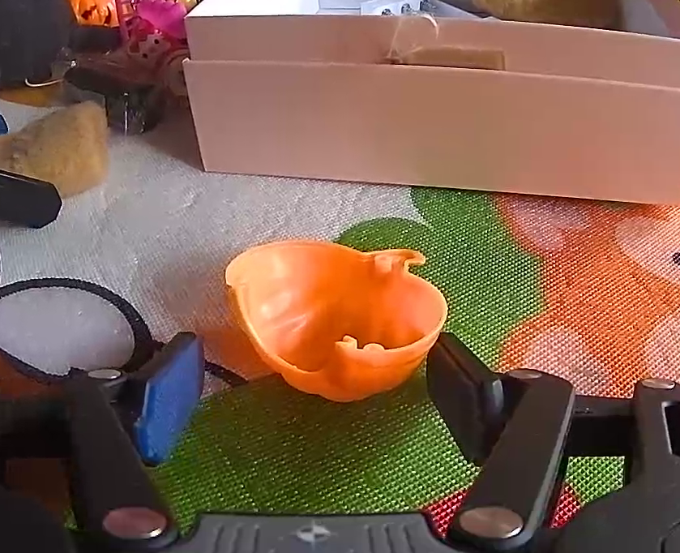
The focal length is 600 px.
further back: the spot at (84, 387) or the spot at (242, 280)	The spot at (242, 280)
which nearer the spot at (37, 37) or the spot at (588, 324)	The spot at (588, 324)
camera depth of the spot at (444, 67)	192 mm
viewer distance to the spot at (357, 452)	151 mm
range to the spot at (26, 263)	207 mm
